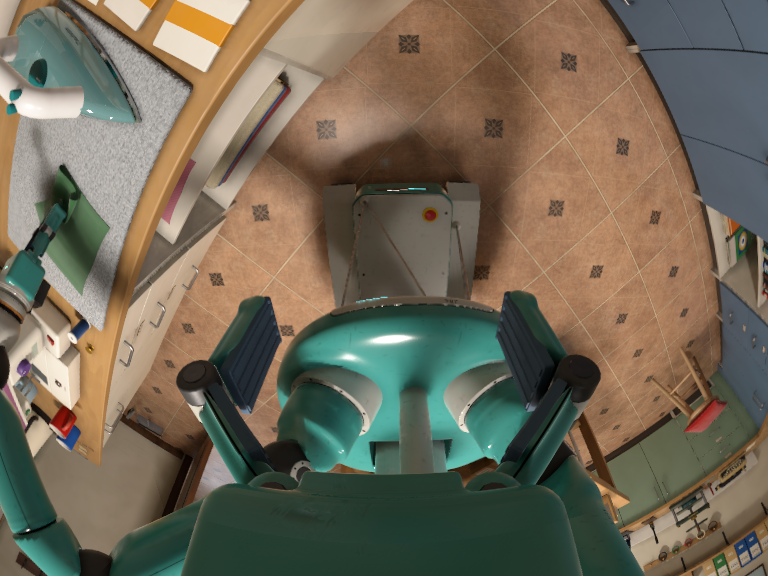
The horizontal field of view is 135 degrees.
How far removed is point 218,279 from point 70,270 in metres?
0.951

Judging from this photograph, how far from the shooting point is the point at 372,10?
1.769 feet

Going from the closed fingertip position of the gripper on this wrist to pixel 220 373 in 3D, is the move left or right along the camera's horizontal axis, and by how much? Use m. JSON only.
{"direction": "left", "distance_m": 0.057}

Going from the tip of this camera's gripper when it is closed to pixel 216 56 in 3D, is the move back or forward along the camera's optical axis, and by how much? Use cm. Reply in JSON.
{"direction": "forward", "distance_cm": 12.5}

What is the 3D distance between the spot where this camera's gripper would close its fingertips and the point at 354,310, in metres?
0.389

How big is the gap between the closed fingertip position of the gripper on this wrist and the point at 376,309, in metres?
0.376

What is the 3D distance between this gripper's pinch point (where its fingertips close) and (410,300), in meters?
0.387

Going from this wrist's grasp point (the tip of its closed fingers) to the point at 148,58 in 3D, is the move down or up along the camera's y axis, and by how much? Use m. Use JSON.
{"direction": "up", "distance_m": 0.279}

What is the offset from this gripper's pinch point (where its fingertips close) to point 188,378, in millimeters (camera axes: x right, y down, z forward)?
(-63, 17, -48)

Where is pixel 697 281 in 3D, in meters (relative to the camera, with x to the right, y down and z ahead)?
(1.828, -0.038, 1.273)

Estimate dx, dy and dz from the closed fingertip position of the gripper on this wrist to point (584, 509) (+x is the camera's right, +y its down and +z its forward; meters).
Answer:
(0.220, 0.232, 0.117)

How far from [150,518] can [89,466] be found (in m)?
0.642

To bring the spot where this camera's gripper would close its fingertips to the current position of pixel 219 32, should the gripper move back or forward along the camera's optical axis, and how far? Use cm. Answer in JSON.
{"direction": "forward", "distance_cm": 10.4}

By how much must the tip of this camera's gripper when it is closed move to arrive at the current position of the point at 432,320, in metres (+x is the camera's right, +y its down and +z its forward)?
(0.072, 0.037, 0.352)

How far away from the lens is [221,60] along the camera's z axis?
0.866 feet

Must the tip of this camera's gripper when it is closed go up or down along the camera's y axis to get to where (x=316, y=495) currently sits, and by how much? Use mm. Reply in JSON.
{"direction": "down", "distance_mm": 26}

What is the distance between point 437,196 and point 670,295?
153.9cm

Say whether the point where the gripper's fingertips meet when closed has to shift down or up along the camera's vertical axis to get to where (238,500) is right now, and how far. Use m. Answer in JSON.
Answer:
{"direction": "down", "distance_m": 0.026}

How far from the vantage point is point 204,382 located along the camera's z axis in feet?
0.286

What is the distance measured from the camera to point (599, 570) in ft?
0.537
